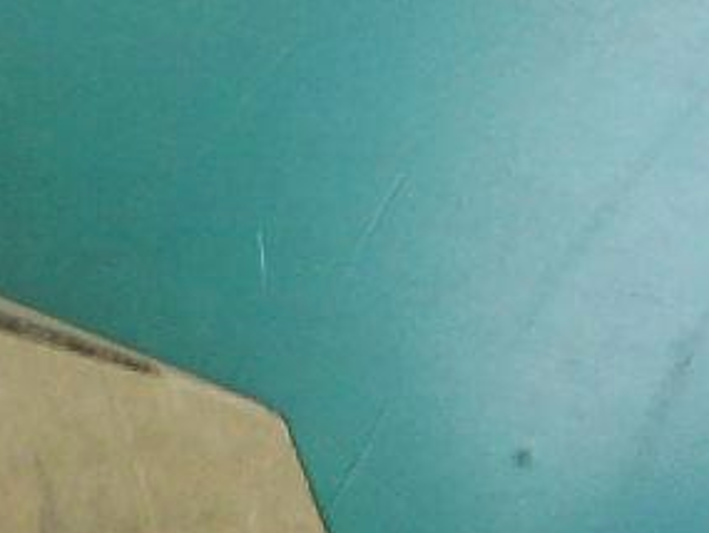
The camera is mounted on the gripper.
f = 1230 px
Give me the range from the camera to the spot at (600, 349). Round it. 27 cm
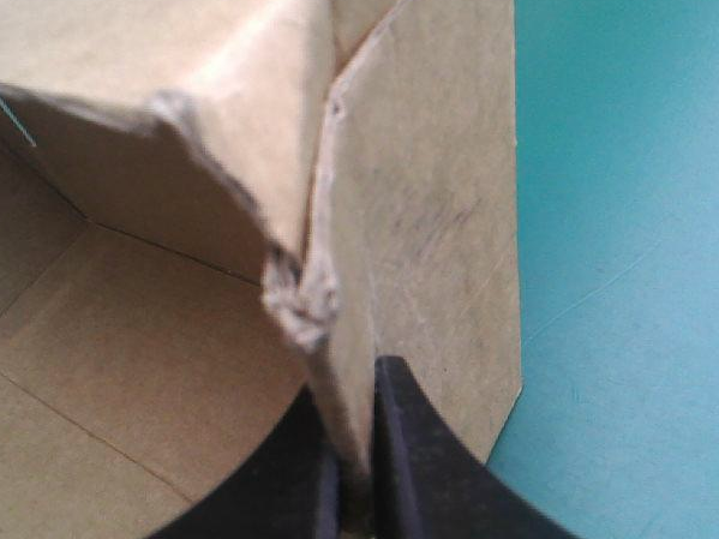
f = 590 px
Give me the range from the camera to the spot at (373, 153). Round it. 9 cm
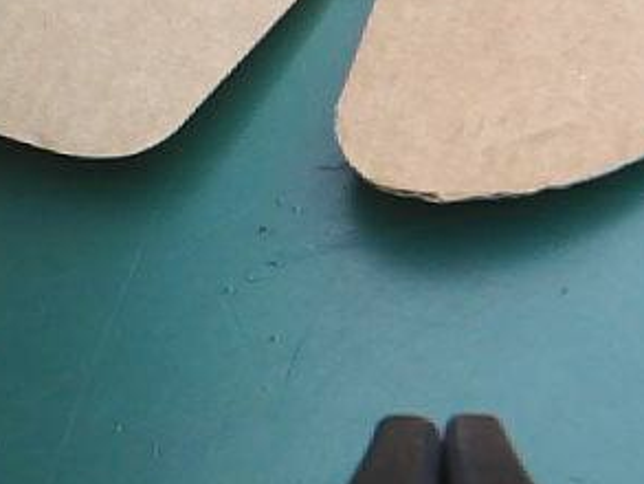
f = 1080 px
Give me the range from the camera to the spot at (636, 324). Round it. 23 cm
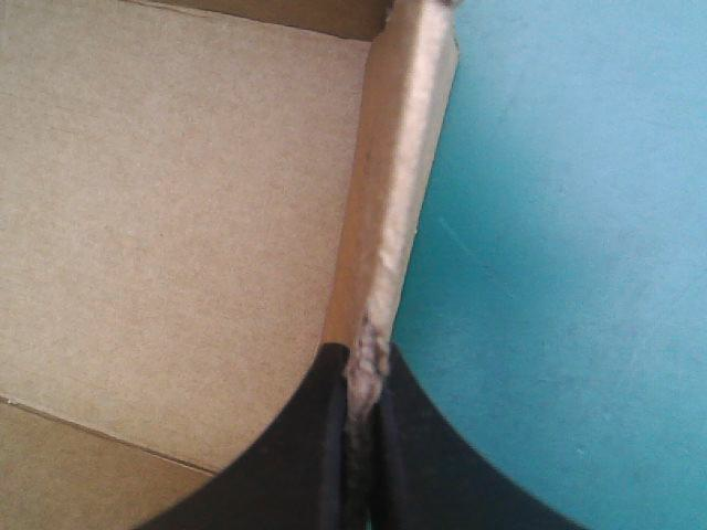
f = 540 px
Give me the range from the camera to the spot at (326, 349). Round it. 11 cm
